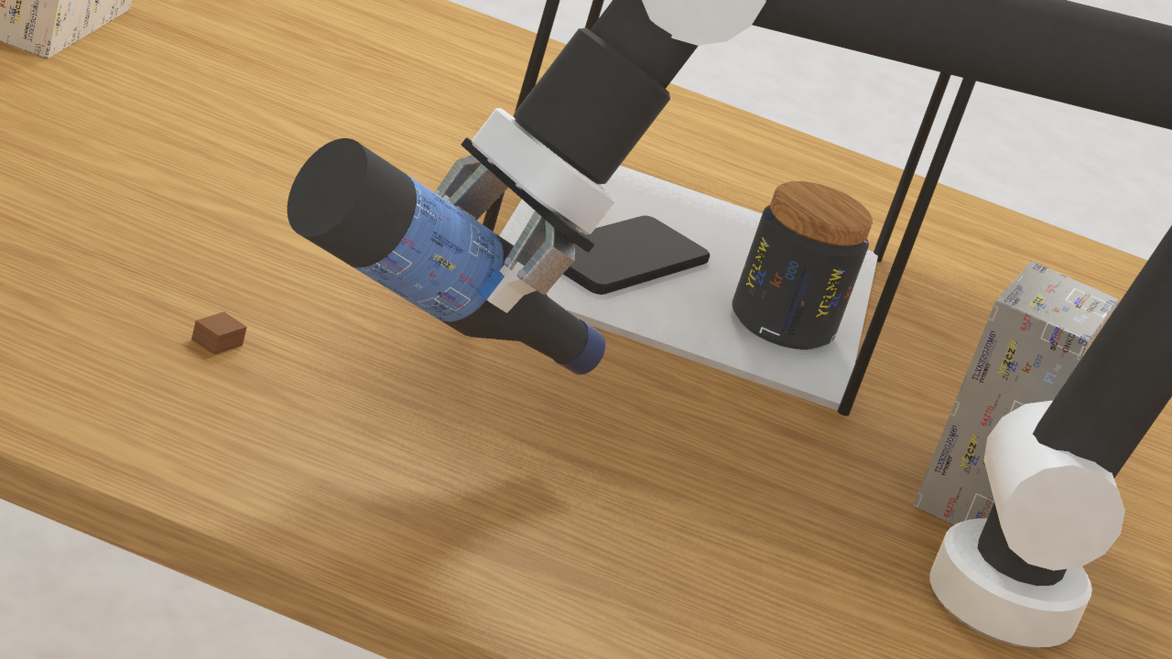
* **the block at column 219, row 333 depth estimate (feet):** 4.8
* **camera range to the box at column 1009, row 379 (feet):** 4.8
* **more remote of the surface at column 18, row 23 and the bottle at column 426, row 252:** surface at column 18, row 23
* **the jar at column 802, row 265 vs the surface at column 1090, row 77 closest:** surface at column 1090, row 77
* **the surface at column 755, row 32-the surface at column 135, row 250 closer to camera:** surface at column 135, row 250
